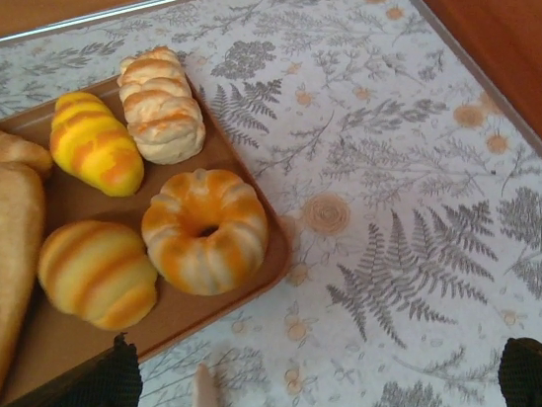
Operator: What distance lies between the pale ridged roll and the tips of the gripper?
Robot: 11.2 inches from the fingertips.
